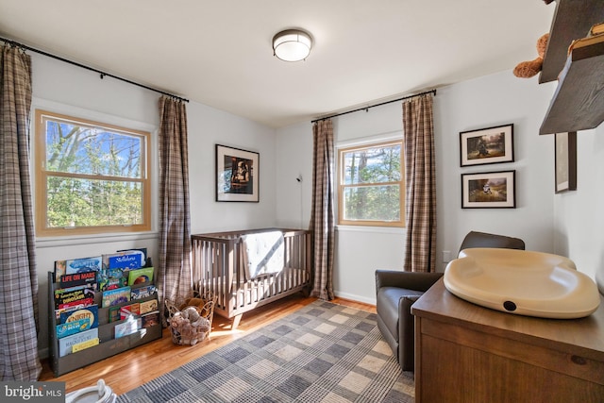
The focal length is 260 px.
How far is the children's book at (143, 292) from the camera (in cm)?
232.8
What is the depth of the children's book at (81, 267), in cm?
212.1
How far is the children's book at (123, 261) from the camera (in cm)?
238.1
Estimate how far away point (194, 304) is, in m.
2.684
